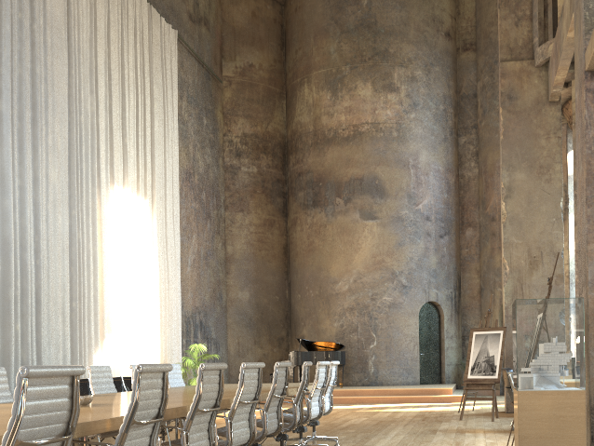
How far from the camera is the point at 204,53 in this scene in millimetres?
22563

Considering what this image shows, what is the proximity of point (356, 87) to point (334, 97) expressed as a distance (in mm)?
639

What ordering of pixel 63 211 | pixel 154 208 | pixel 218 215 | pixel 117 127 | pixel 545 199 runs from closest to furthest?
pixel 63 211
pixel 545 199
pixel 117 127
pixel 154 208
pixel 218 215

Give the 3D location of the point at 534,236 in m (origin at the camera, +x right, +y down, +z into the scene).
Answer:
(4.36, 0.24, 14.91)

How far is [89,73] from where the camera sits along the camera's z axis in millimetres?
15521

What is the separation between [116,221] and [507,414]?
322 inches

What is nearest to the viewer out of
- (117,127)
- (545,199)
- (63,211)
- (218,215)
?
(63,211)

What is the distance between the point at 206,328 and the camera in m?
21.1

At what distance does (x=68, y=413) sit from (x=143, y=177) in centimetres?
1463

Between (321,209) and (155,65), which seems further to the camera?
(321,209)

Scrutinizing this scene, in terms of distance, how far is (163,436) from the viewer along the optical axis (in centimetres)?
841

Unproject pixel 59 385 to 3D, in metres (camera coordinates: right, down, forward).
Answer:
(-0.91, 0.62, 3.14)

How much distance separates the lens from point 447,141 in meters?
23.4

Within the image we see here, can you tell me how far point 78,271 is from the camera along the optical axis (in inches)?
564

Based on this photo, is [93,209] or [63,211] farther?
[93,209]

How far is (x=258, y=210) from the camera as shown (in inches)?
936

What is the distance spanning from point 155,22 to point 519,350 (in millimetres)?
38936

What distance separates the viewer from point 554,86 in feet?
47.3

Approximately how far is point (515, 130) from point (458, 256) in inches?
332

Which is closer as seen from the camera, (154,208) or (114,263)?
(114,263)

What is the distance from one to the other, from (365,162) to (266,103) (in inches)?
150

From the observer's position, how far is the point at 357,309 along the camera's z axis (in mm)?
21898

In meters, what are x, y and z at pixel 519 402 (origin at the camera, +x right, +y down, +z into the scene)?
(1.99, 1.58, 7.04)
